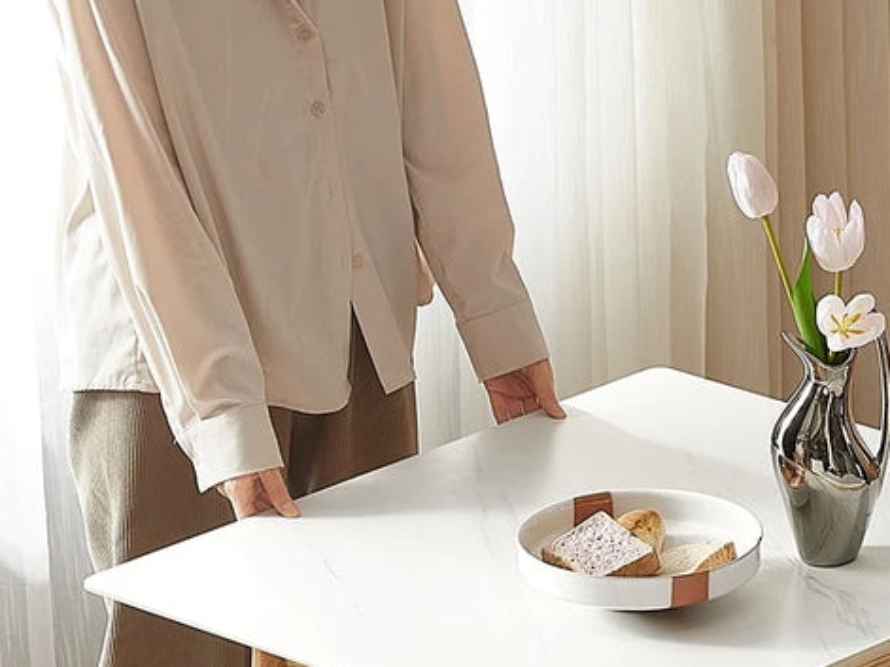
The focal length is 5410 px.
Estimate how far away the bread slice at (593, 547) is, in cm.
460.8
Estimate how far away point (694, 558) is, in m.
4.65
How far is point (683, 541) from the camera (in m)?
4.66
